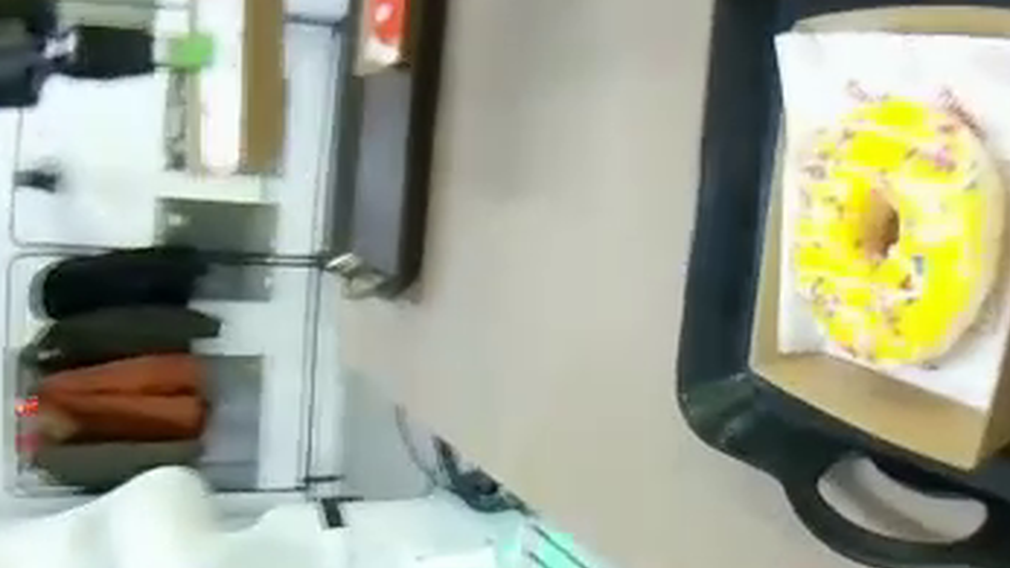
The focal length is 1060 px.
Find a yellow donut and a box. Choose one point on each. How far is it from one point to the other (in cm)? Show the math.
Yellow donut: at (897, 243), depth ~ 35.7 cm
Box: at (924, 423), depth ~ 35.1 cm
Offset in the image plane ~ 6.3 cm
Depth offset = 35.7 - 35.1 = 0.6 cm
Total distance = sqrt(offset in the image plane**2 + depth offset**2) = sqrt(6.3**2 + 0.6**2) = 6.3 cm
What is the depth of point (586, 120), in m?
0.651
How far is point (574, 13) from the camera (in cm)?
67.0
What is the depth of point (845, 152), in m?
0.379
